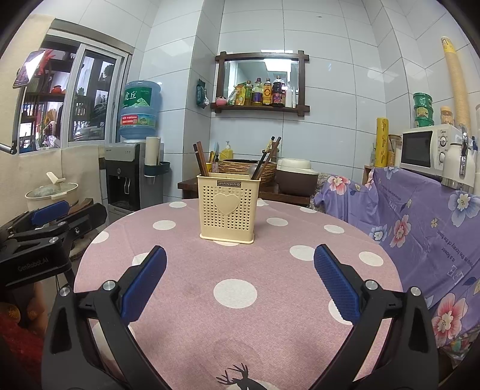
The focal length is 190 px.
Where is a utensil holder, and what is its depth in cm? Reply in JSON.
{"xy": [227, 198], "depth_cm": 40.9}
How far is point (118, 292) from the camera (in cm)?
6.0
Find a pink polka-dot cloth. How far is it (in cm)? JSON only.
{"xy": [255, 305], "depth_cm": 24.0}
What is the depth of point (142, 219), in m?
0.518
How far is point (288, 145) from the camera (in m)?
1.345
